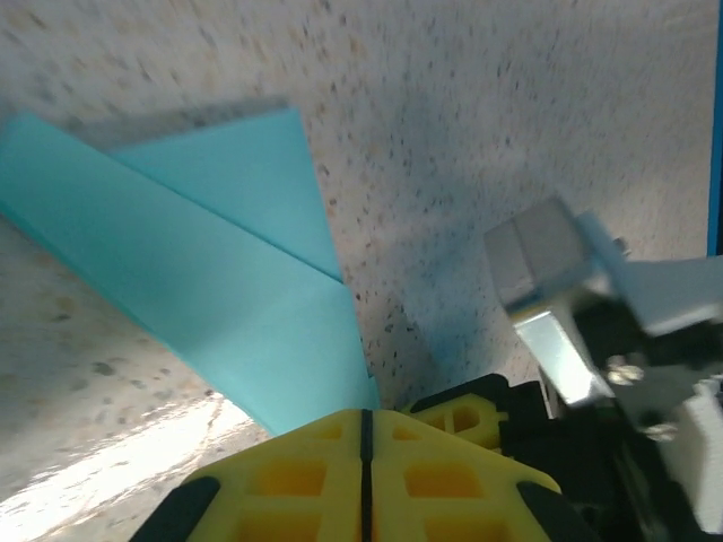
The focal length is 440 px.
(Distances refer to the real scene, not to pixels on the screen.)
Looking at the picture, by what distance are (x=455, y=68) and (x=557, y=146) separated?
0.312 ft

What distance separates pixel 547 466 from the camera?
0.122 metres

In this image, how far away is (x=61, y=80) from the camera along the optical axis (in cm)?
9.6

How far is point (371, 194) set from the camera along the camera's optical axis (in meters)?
0.158

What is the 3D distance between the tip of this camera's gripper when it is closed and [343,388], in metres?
0.066

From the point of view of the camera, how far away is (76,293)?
10.2cm

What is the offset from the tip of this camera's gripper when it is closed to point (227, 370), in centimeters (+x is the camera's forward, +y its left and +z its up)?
(3.5, 4.0, 0.5)

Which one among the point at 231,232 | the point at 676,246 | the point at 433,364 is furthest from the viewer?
the point at 676,246

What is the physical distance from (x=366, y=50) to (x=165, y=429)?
13.5cm

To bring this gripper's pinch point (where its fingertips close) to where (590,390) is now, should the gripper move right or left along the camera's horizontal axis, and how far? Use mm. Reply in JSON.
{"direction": "right", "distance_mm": 51}

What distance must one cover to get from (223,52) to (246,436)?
0.112m

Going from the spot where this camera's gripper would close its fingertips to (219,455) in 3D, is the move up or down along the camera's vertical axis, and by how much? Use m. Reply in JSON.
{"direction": "down", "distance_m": 0.021}

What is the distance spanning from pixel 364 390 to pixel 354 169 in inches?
3.17

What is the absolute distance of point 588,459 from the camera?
121 millimetres

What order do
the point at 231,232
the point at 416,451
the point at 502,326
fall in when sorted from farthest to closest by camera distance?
the point at 502,326, the point at 231,232, the point at 416,451

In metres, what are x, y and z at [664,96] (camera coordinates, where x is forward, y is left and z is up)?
(0.351, -0.245, 0.140)

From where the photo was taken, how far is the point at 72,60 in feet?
0.318

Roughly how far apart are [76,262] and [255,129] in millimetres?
59

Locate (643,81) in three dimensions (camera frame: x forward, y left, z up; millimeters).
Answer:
(317, -205, 137)

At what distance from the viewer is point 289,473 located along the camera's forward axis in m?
0.071

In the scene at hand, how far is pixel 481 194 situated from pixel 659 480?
12.7 centimetres

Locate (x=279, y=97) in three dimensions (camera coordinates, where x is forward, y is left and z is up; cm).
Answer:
(13.1, 2.4, 5.2)

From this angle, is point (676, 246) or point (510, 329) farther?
point (676, 246)

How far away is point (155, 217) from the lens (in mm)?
111

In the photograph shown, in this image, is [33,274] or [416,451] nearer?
[416,451]

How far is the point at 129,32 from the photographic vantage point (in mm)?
103

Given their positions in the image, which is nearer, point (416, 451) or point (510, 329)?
point (416, 451)
